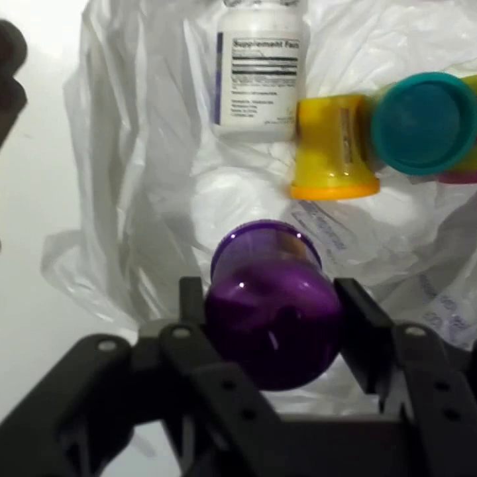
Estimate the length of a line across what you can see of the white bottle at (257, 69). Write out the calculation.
Real size ≈ 4.6 cm
Edges: (216, 67), (302, 73)
Size in the image = √((302 − 216)² + (73 − 67)²) = 86 px
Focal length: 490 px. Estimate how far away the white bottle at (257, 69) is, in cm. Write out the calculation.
Distance from the camera = focal length × real size ÷ size in the image = 490 × 4.6 ÷ 86 = 26.2 cm
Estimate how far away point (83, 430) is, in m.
0.097
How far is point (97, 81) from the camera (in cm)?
21.1
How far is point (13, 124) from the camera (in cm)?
32.6
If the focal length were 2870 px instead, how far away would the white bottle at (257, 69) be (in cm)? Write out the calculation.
Distance from the camera = focal length × real size ÷ size in the image = 2870 × 4.6 ÷ 86 = 153.5 cm
